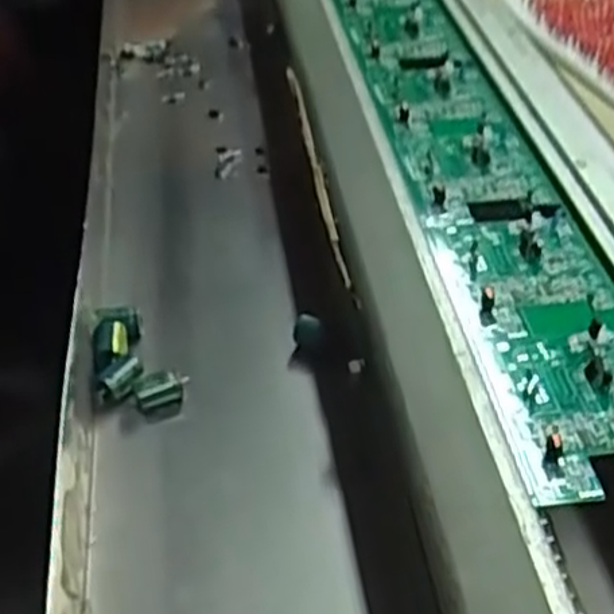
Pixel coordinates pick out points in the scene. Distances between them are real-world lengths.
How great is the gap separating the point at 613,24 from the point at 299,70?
0.935 ft

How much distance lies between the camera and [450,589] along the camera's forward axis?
1.140 feet

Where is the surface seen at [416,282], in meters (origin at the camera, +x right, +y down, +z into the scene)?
(0.062, -0.014, 0.518)

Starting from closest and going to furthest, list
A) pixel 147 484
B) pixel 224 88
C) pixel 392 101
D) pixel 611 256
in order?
pixel 147 484 < pixel 611 256 < pixel 392 101 < pixel 224 88

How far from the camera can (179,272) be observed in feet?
2.234

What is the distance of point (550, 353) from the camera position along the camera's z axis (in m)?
0.469

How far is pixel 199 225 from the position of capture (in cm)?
71.8

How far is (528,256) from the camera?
0.537 meters

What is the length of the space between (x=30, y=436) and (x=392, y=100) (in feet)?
3.715

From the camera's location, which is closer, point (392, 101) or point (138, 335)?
point (138, 335)

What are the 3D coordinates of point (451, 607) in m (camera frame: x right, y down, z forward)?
(0.056, 0.116, 0.342)

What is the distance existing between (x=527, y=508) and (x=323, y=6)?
553 mm

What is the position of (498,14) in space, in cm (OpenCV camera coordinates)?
(16.4, -24.9, 79.7)

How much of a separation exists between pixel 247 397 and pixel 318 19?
0.382 m

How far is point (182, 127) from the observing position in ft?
2.740

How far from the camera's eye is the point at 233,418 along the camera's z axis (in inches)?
20.69

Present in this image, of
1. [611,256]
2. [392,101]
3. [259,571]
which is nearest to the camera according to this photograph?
[259,571]

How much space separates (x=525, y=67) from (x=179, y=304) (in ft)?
1.087

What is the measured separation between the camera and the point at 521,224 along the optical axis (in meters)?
0.565

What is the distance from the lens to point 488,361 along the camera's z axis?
0.462 metres

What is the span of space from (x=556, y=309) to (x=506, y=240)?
6.6 cm

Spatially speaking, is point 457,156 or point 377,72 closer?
point 457,156

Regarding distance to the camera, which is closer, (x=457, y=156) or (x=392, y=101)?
(x=457, y=156)
